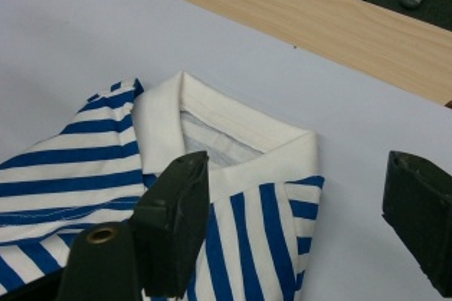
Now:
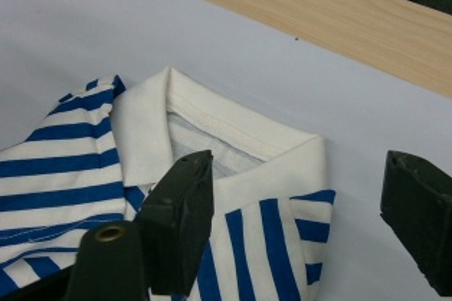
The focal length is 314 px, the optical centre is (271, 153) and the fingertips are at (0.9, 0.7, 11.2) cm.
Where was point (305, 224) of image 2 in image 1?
[297, 204]
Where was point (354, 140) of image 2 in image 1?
[344, 136]
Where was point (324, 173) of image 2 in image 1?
[315, 162]
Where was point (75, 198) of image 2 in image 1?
[101, 182]
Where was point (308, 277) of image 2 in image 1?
[299, 249]
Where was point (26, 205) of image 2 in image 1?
[60, 188]
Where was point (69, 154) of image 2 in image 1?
[97, 146]
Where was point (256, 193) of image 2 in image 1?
[256, 179]
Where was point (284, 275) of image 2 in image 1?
[279, 248]
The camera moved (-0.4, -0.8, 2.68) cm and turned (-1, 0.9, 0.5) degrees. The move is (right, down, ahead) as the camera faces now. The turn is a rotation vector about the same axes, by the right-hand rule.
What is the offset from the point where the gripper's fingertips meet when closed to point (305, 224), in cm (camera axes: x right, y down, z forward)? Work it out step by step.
Match in image 1: (297, 204)
Lens distortion: small
Without the rotation = (297, 204) rotated by (1, -0.9, -0.5) degrees = (292, 198)
Parallax in y = 198 - 224 = -26 px
Pixels from centre = 198 - 153 = 45 px
Depth = (focal length × move down - pixels from centre × move ahead) / parallax = (314 × (-0.8) - 45 × 2.68) / (-26) = (-251.2 - 120.6) / (-26) = -371.8 / (-26) = 14.3 cm
Right of the camera = (x - centre x) × depth / focal length = (305 - 271) × 14.3 / 314 = 1.5 cm
Down from the camera = (y - centre y) × depth / focal length = (224 - 153) × 14.3 / 314 = 3.2 cm
From the fingertips = (right, down, depth) - fingertips = (1.5, 3.2, 14.3) - (0.9, 0.7, 11.2) = (0.6, 2.5, 3.1) cm
If I closed now, would that point be between the fingertips? no
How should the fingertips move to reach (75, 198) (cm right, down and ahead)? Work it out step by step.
Match in image 1: (101, 182)
Lens distortion: small
Without the rotation = (101, 182) rotated by (1, -0.9, -0.5) degrees = (95, 178)
Parallax in x = 95 - 75 = 20 px
Pixels from centre = 95 - 271 = -176 px
Depth = (focal length × move right - pixels from centre × move ahead) / parallax = (314 × (-0.4) - (-176) × 2.68) / 20 = (-125.6 - (-471.68)) / 20 = 346.08 / 20 = 17.3 cm
Right of the camera = (x - centre x) × depth / focal length = (75 - 271) × 17.3 / 314 = -10.8 cm
Down from the camera = (y - centre y) × depth / focal length = (198 - 153) × 17.3 / 314 = 2.5 cm
From the fingertips = (right, down, depth) - fingertips = (-10.8, 2.5, 17.3) - (0.9, 0.7, 11.2) = (-11.7, 1.8, 6.1) cm
If I closed now, would that point be between the fingertips? no
